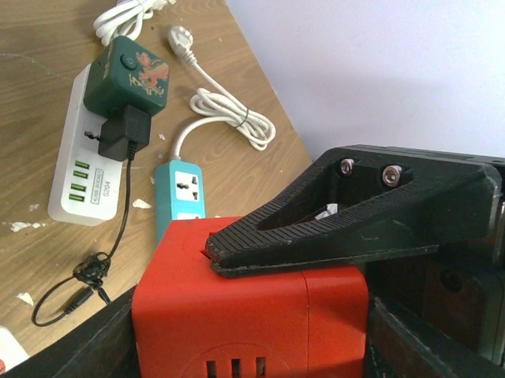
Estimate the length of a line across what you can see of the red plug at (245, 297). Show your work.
True size ≈ 5.8 cm
Edge pixels: (132, 297), (368, 297)
Apparent size = 368 − 132 = 236 px
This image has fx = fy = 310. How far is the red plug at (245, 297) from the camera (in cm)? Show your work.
Distance = focal length × true size / apparent size = 310 × 5.8 / 236 = 7.6 cm
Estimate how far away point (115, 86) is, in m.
0.259
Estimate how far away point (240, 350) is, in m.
0.077
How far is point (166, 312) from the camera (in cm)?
7.3
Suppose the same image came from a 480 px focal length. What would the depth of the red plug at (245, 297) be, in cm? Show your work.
Distance = focal length × true size / apparent size = 480 × 5.8 / 236 = 11.8 cm
